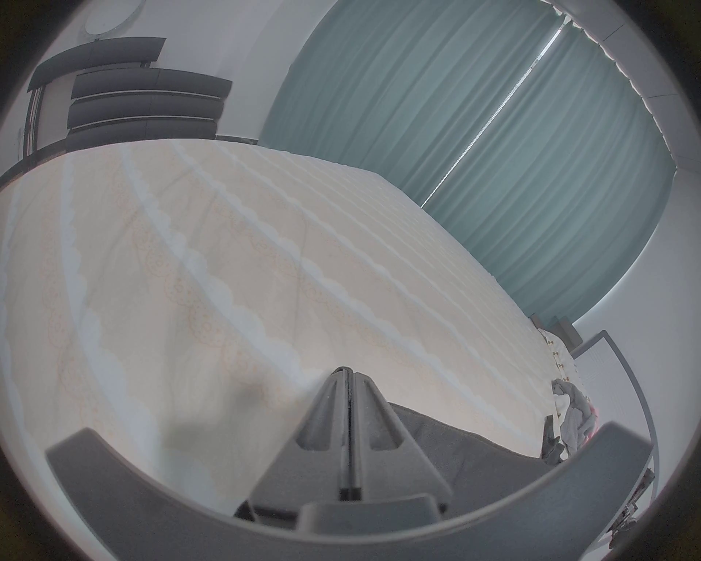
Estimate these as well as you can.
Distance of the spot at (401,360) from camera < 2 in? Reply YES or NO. NO
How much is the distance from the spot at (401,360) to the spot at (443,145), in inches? 55.6 in
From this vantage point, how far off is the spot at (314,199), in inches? 10.5 in
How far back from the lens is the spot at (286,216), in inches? 7.8 in
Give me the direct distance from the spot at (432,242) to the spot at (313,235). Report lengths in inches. 16.6 in
